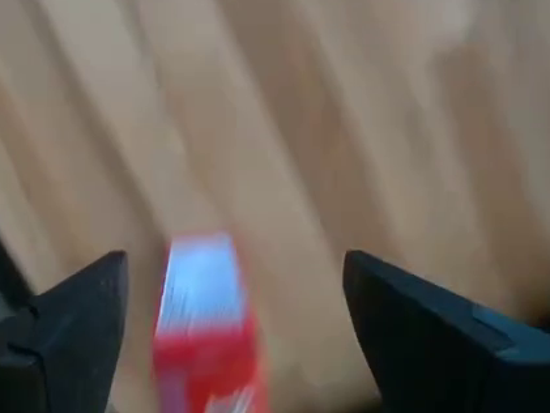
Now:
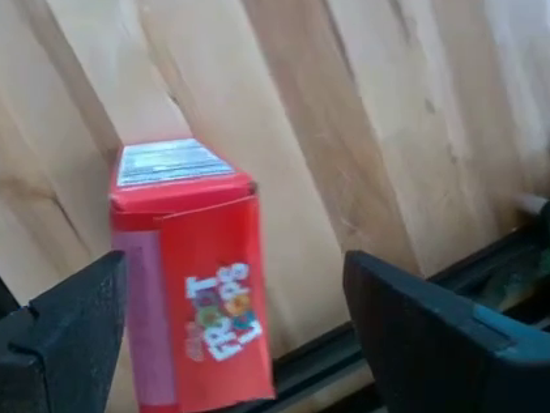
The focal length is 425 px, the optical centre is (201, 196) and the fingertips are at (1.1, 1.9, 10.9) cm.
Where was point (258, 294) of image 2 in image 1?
[261, 406]
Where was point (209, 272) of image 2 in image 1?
[226, 392]
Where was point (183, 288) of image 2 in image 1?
[200, 406]
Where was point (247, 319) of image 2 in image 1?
out of view
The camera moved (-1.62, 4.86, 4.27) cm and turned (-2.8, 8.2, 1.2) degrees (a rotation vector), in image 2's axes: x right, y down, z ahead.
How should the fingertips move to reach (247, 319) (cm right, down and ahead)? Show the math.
Same point in image 1: out of view, so can't triangulate
Depth by eye ≈ 12.3 cm
Right of the camera = (x - centre x) × depth / focal length = (247 - 201) × 12.3 / 425 = 1.3 cm
Down from the camera = (y - centre y) × depth / focal length = (319 - 196) × 12.3 / 425 = 3.6 cm
Offset = (right, down, depth) - fingertips = (1.3, 3.6, 12.3) - (1.1, 1.9, 10.9) = (0.2, 1.7, 1.4) cm
Between the fingers? no
